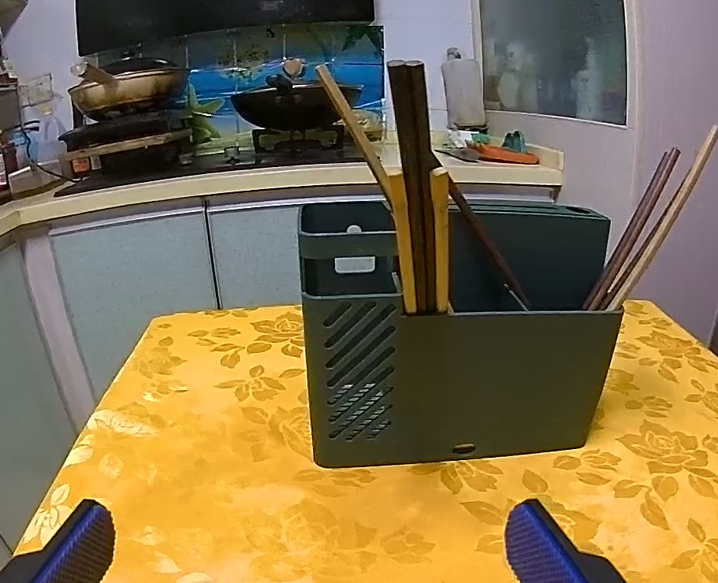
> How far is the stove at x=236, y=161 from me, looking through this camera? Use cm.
105.0
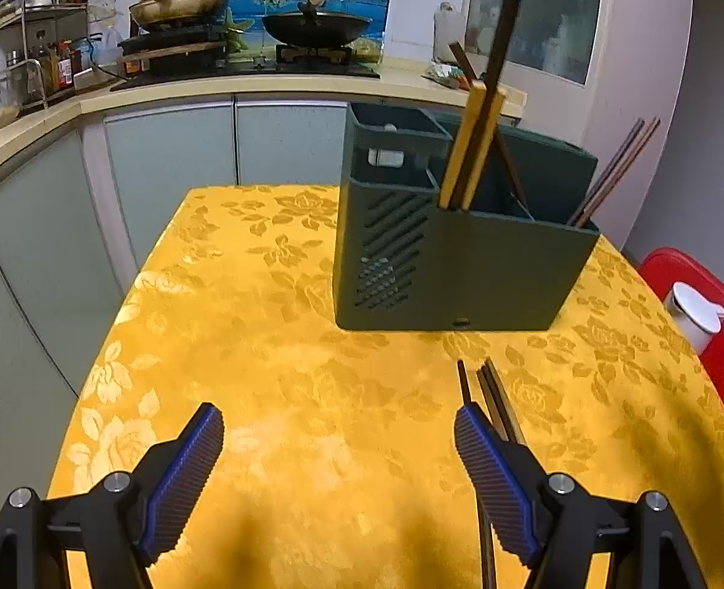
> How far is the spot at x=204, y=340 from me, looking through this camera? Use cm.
27.0
